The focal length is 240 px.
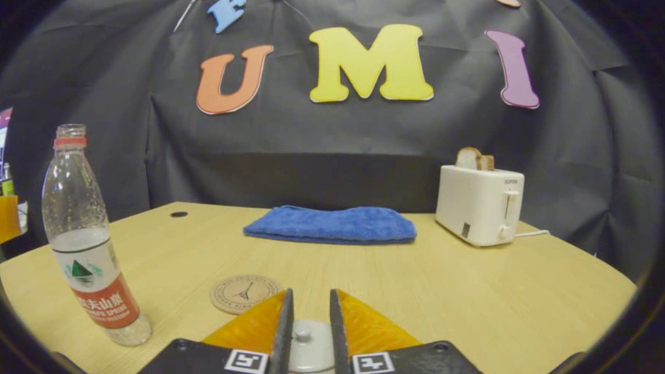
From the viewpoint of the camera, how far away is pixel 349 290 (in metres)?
0.28

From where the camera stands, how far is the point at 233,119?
792 mm

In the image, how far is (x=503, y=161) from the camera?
579mm

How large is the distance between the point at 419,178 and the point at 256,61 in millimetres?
743

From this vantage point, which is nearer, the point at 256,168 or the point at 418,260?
the point at 418,260

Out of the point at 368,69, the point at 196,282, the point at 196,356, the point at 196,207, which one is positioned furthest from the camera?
the point at 196,207

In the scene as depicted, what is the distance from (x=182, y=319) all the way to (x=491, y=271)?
43.6 centimetres

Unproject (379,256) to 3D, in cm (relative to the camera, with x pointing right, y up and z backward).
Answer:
(8.3, -13.4, -39.0)

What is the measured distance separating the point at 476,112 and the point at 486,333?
2.075ft

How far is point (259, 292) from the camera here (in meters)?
0.25

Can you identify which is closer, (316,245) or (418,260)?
(418,260)

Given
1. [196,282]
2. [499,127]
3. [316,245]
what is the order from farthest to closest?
[499,127]
[316,245]
[196,282]

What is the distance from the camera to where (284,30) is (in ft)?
2.36

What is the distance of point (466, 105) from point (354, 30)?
44.6 cm

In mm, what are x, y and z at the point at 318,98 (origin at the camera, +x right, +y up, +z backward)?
(-37, 317, -710)

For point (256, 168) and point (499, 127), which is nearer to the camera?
point (499, 127)

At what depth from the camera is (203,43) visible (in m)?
0.81

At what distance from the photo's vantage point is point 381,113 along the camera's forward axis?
0.66 metres

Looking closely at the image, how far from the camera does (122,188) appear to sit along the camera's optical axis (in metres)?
0.75

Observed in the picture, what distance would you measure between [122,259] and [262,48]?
2.960 feet

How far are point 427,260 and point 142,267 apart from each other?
0.48 meters

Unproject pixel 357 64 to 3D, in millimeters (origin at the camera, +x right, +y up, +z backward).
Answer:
(87, 436, -656)

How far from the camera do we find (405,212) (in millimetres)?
707
